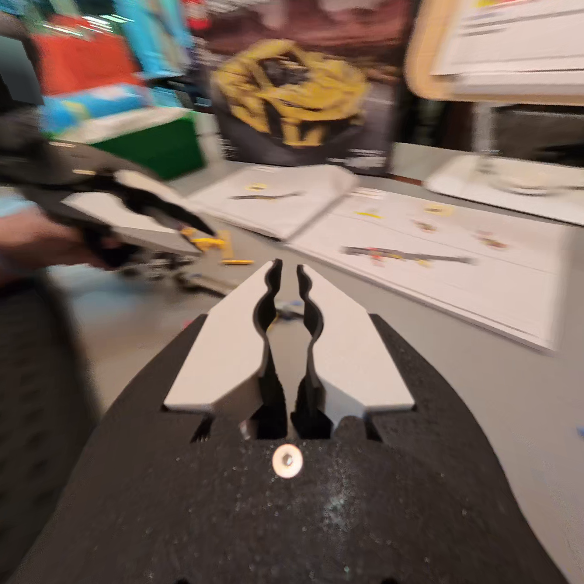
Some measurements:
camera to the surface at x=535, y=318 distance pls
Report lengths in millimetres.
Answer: 206 mm
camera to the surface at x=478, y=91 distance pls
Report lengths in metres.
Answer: 0.273 m
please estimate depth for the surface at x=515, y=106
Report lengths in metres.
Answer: 2.639 m
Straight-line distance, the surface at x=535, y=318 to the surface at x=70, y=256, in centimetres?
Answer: 43.7 cm
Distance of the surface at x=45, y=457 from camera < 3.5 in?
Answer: Nope
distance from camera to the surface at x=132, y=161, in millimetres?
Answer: 476 mm
